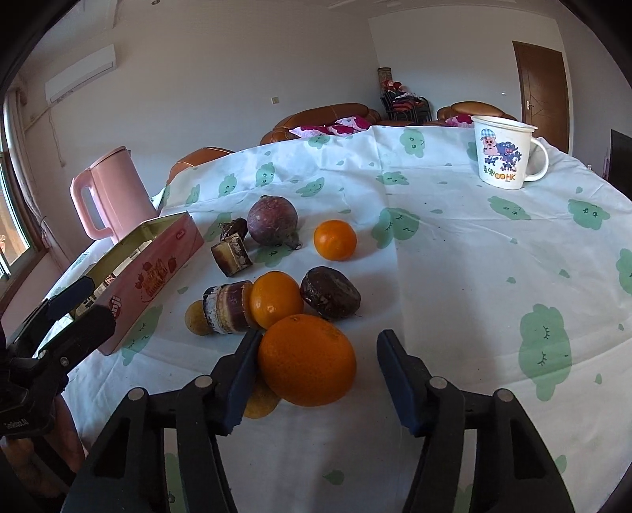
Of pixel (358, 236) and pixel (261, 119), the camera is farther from pixel (261, 119).
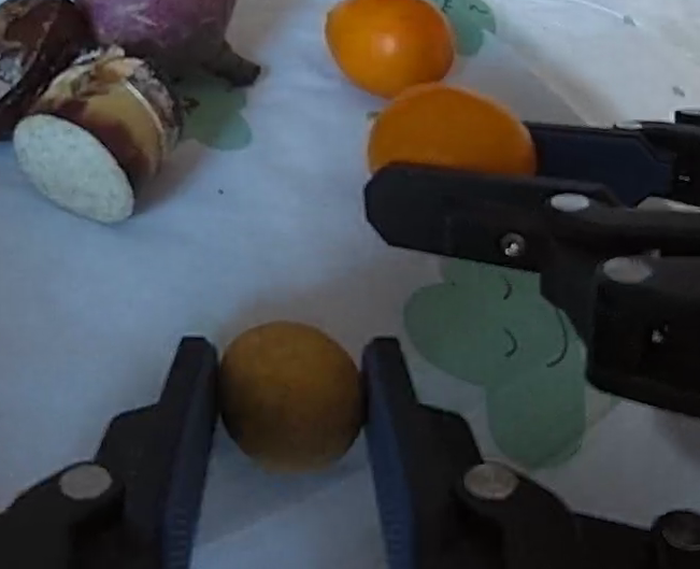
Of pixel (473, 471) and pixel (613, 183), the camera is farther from pixel (613, 183).
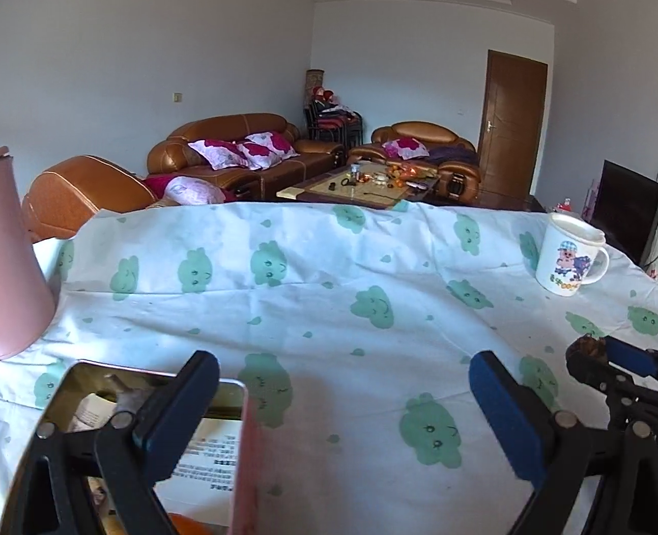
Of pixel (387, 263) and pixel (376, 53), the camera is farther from pixel (376, 53).
